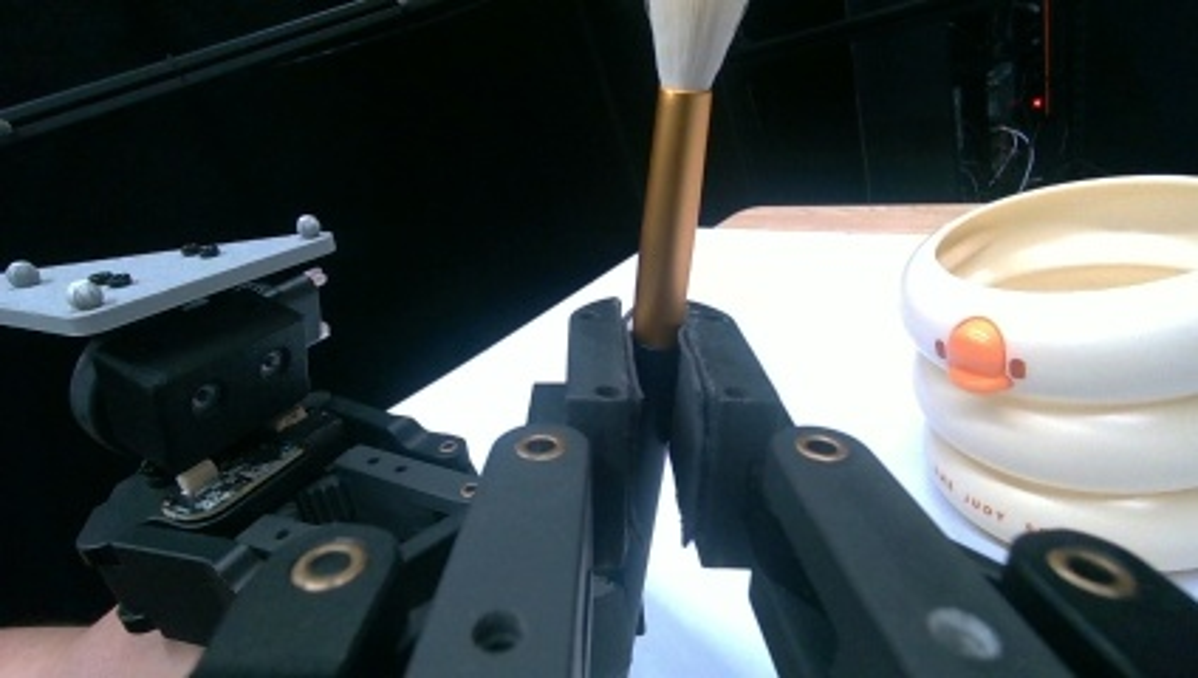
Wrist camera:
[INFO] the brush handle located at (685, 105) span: 40 mm
